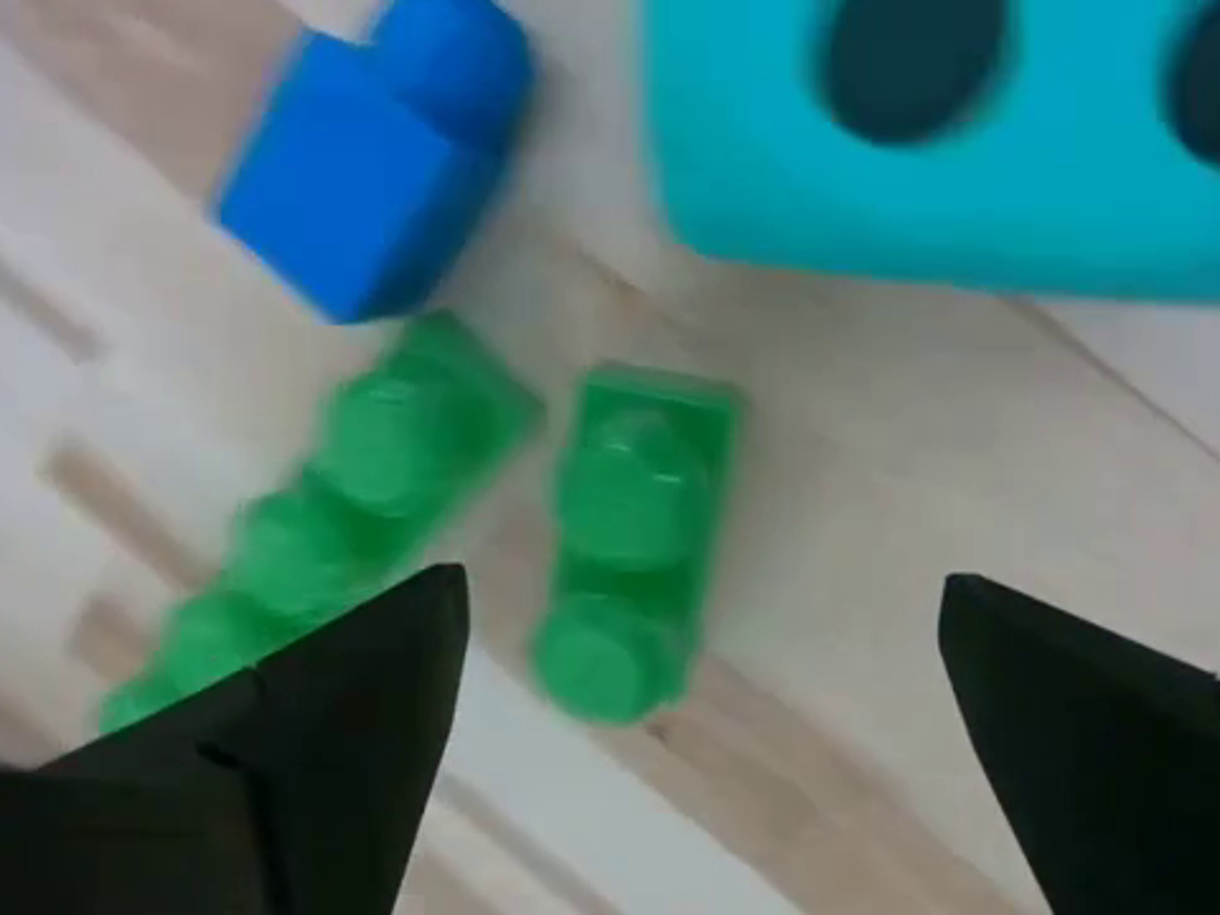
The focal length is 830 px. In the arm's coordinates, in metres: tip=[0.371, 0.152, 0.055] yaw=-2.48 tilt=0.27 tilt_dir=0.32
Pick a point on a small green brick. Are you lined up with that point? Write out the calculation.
Small green brick: pixel (641, 484)
Spot straight below the gripper: (758, 472)
Offset right in the image ≈ -0.014 m
Offset up in the image ≈ 0.007 m
Image right, in the arm's axes = (cos(yaw), sin(yaw)) = (cos(-2.48), sin(-2.48)) = (-0.789, -0.614)
Image up, in the arm's axes = (-sin(yaw), cos(yaw)) = (0.614, -0.789)
Move = offset right × image right + offset up × image up = -0.014 × (-0.789, -0.614) + 0.007 × (0.614, -0.789) = (0.015, 0.003) m
Goal = tip + move = (0.371, 0.152) + (0.015, 0.003) = (0.386, 0.155) m
Length of the move = √(0.015² + 0.003²) = 0.015 m
Lined up (within 0.02 m)? 0.015 < 0.02, so yes
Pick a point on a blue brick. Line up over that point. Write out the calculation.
Blue brick: pixel (359, 189)
Spot straight below the gripper: (758, 472)
Offset right in the image ≈ -0.064 m
Offset up in the image ≈ 0.054 m
Image right, in the arm's axes = (cos(yaw), sin(yaw)) = (cos(-2.48), sin(-2.48)) = (-0.789, -0.614)
Image up, in the arm's axes = (-sin(yaw), cos(yaw)) = (0.614, -0.789)
Move = offset right × image right + offset up × image up = -0.064 × (-0.789, -0.614) + 0.054 × (0.614, -0.789) = (0.084, -0.003) m
Goal = tip + move = (0.371, 0.152) + (0.084, -0.003) = (0.455, 0.149) m
Length of the move = √(0.084² + (-0.003)²) = 0.084 m
Lined up before the move (within 0.02 m)? 0.084 ≥ 0.02, so no
